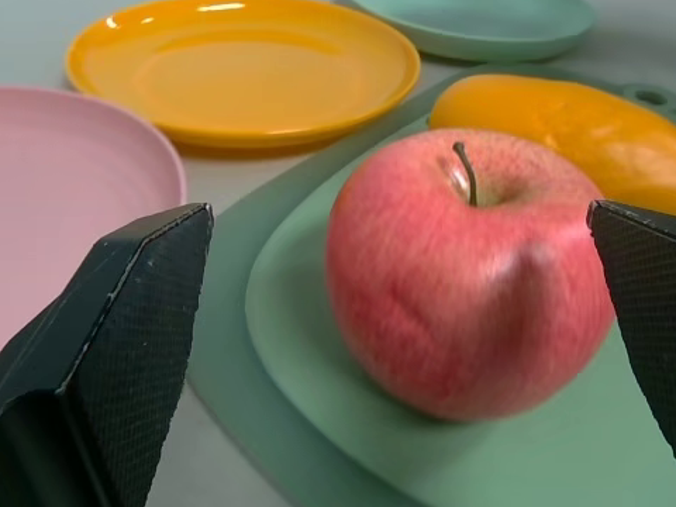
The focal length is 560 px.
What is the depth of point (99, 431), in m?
0.061
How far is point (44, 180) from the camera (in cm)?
22.3
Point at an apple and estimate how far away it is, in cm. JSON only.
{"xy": [472, 269], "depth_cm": 11.3}
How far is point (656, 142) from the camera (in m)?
0.195
